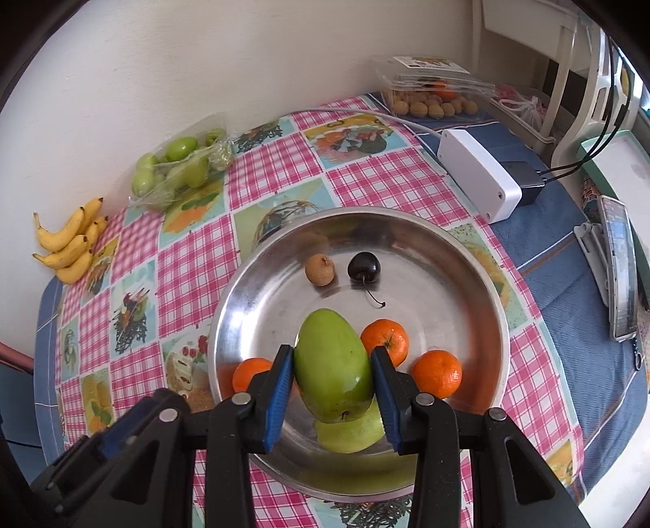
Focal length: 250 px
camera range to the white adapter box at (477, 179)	207 mm
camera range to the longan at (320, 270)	206 mm
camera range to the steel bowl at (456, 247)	181 mm
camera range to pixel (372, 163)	273 mm
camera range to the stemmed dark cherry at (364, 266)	203 mm
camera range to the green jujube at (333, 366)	102 mm
